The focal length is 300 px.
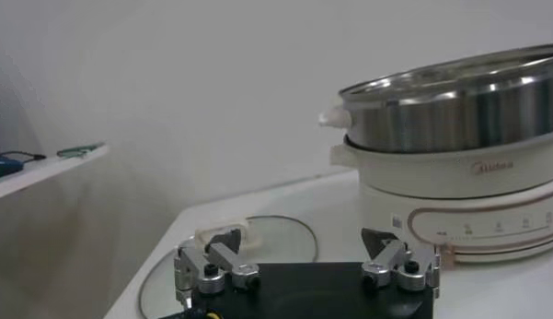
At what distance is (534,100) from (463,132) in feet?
0.221

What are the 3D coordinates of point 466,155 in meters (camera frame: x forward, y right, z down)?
(0.299, 0.194, -0.004)

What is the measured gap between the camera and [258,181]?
78.4cm

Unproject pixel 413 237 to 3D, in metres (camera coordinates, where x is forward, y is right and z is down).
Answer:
(0.364, 0.169, 0.096)

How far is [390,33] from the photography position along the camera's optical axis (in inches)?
26.73

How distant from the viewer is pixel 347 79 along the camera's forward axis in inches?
27.95

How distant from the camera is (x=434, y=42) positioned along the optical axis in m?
0.682

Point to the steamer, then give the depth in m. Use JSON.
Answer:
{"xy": [467, 111], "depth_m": 0.289}

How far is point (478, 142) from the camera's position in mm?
295

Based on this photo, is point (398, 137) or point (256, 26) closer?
point (398, 137)

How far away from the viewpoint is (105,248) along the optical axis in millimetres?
847

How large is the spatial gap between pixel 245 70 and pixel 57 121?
479 millimetres

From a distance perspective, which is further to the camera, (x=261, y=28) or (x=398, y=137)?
(x=261, y=28)

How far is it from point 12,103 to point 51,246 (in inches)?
15.30

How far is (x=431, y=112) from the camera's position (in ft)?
1.003

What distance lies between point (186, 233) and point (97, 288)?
1.515 ft

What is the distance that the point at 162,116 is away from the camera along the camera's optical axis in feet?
2.439
